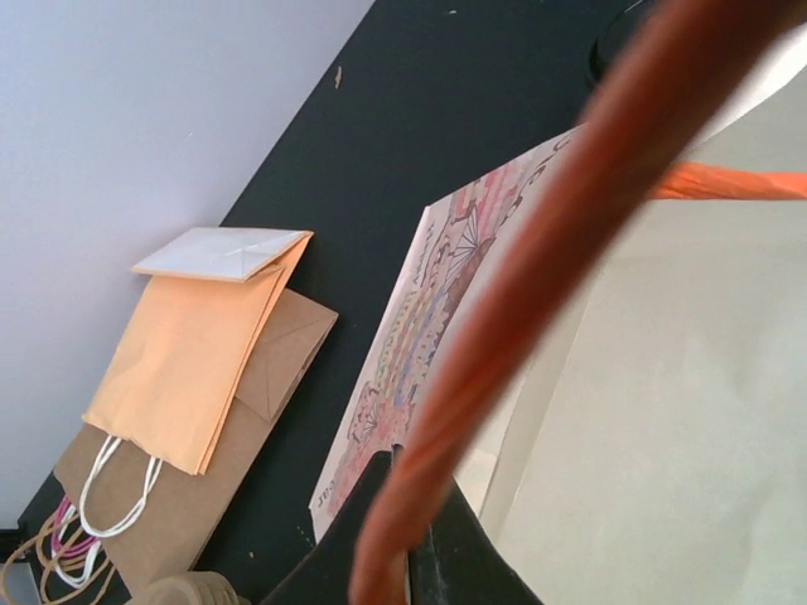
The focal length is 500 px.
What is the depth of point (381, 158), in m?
0.534
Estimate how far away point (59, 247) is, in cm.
54.3
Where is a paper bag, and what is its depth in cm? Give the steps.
Location: (167, 390)
Opposite edges: (138, 443), (233, 229)
Size in the image = √((233 − 138)² + (443 − 229)²) = 234 px
True size ≈ 25.3 cm
Distance from the camera = focal length × true size / size in the image = 500 × 25.3 / 234 = 54.1 cm
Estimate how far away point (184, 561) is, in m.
0.429
